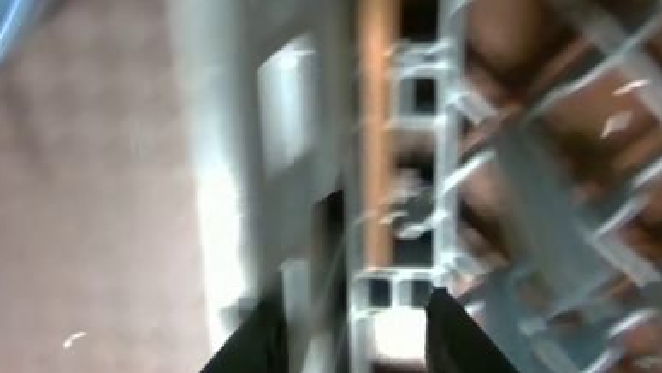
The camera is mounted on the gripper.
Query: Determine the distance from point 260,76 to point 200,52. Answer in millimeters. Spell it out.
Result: thirteen millimetres
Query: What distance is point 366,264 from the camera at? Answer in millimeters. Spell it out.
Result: one hundred seventy-eight millimetres
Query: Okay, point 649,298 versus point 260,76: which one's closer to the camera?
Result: point 260,76
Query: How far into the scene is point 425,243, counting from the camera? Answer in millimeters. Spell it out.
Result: one hundred eighty millimetres
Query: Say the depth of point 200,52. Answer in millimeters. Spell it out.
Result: seventy-five millimetres
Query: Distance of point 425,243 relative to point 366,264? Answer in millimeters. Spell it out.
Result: twenty millimetres
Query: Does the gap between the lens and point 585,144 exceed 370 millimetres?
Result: no
